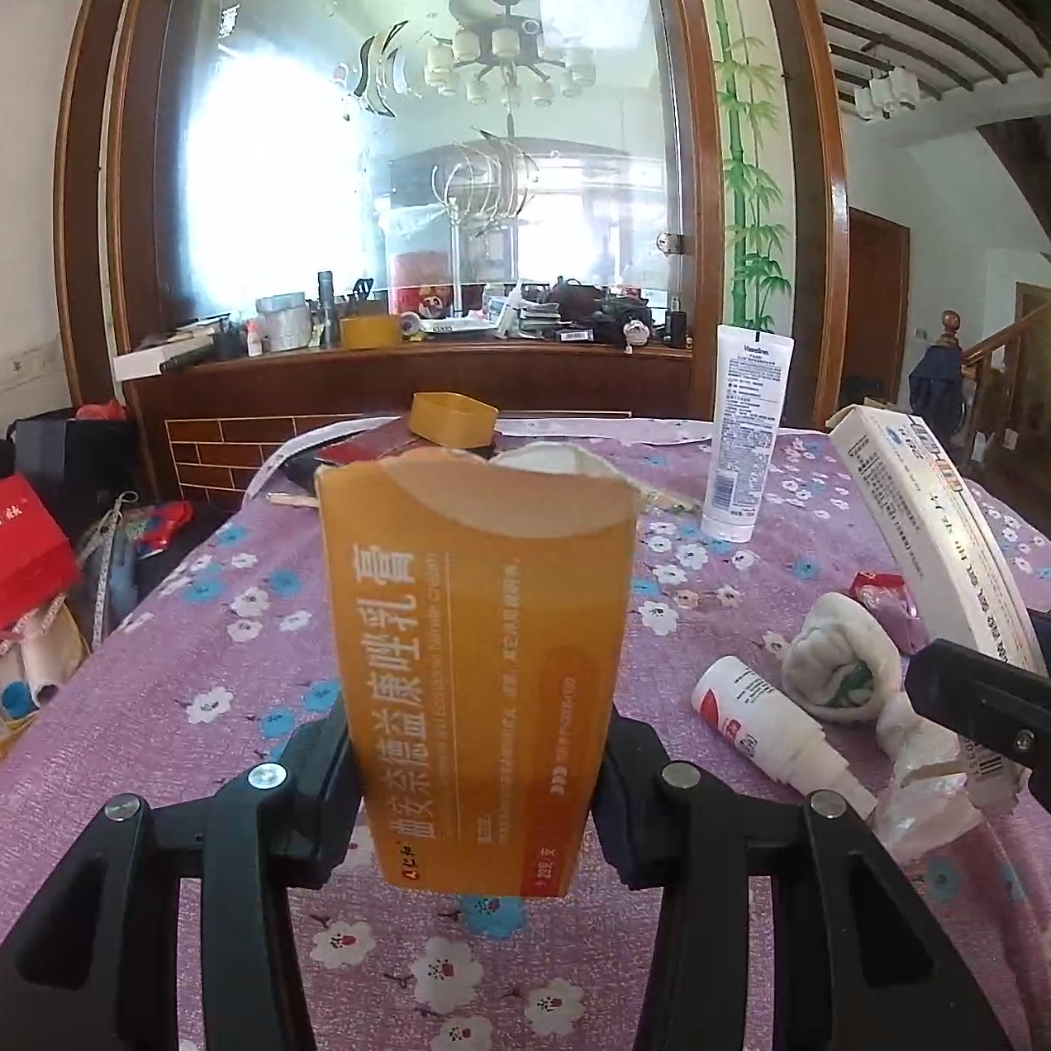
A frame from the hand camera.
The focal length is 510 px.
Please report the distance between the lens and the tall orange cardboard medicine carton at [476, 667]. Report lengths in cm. Roughly 7.5 cm.
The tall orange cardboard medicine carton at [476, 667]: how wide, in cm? Probably around 4.5 cm.
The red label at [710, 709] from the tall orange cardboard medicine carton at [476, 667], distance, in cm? About 16.6 cm, straight-line.
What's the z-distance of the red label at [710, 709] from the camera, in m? I'd say 0.195 m.
